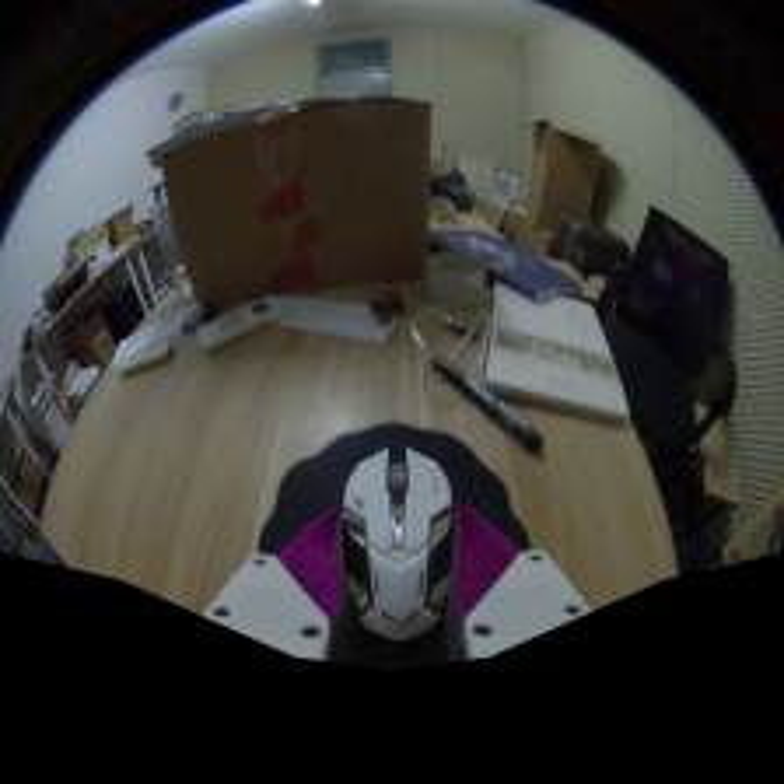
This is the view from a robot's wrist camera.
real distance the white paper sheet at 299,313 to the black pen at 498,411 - 31 cm.
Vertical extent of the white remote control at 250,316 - 2 cm.
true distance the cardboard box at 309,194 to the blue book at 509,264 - 35 cm.
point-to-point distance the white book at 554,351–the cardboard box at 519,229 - 211 cm.
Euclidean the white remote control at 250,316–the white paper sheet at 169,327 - 21 cm.
